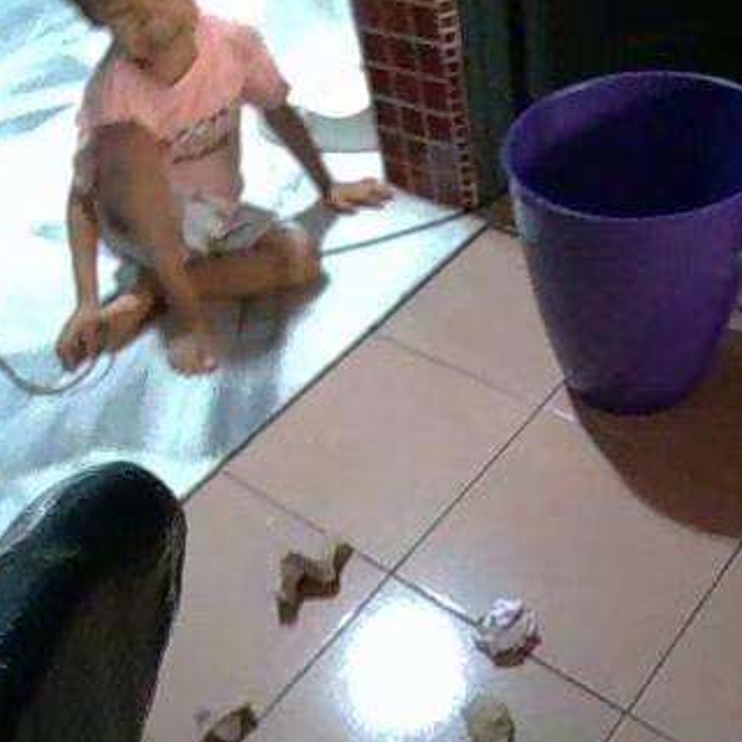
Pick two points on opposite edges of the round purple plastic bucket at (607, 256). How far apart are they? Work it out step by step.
Physical span ≈ 34.0 cm
Endpoints: (565, 383), (670, 73)
Span in pixels = √((670 − 565)² + (383 − 73)²) = 327 px
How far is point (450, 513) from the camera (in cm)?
100.6
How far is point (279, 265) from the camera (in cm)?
123.5
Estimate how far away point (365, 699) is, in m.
0.890
